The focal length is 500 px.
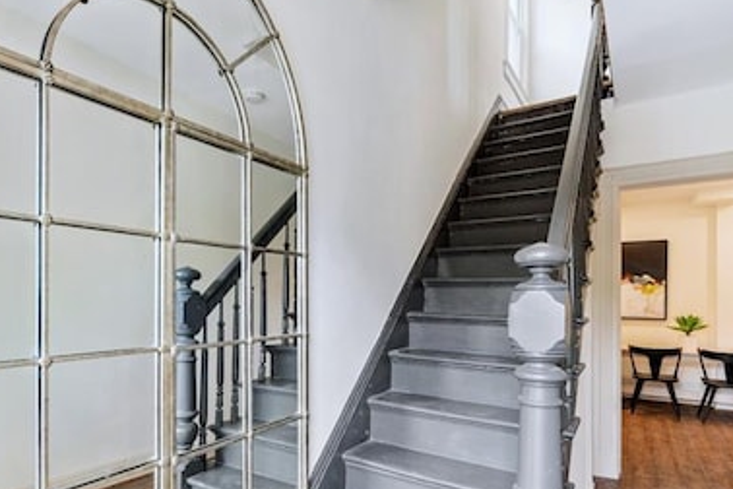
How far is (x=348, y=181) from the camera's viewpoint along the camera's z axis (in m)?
2.04

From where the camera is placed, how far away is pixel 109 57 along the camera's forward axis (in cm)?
122

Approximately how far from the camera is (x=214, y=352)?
1.44 m

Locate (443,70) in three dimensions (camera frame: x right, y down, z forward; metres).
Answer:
(0.42, -1.00, 3.11)

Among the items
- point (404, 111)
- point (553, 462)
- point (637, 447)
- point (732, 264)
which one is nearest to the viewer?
point (553, 462)

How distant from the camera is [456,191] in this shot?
3.27 metres

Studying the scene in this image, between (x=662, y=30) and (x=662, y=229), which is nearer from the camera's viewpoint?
(x=662, y=30)

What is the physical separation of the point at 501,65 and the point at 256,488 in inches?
157

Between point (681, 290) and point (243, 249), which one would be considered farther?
point (681, 290)

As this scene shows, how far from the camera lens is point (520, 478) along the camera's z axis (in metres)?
1.39

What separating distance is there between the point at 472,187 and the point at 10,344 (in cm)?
296

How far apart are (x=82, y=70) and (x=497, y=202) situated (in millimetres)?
2585

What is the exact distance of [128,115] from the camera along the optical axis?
4.09 ft

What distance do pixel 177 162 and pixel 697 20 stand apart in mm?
2566

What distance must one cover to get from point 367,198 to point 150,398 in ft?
4.15

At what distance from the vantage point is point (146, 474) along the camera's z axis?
46.1 inches

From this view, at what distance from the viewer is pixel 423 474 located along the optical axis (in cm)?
176

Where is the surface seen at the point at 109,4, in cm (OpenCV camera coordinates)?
(-64, -59, 124)

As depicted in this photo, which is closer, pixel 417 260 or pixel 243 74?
pixel 243 74

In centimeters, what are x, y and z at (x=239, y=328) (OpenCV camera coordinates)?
(-41, 27, 152)

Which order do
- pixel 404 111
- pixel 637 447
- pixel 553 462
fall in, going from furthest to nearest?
pixel 637 447, pixel 404 111, pixel 553 462

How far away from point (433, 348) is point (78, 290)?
5.62ft

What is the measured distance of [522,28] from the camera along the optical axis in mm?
5422
